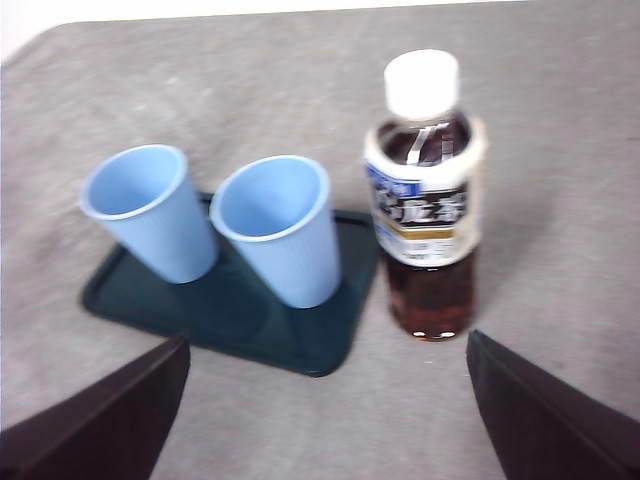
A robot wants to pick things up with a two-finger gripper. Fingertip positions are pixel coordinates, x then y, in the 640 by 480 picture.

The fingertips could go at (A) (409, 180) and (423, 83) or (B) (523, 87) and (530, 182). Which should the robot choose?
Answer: A

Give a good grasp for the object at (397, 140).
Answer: [[349, 128], [503, 131]]

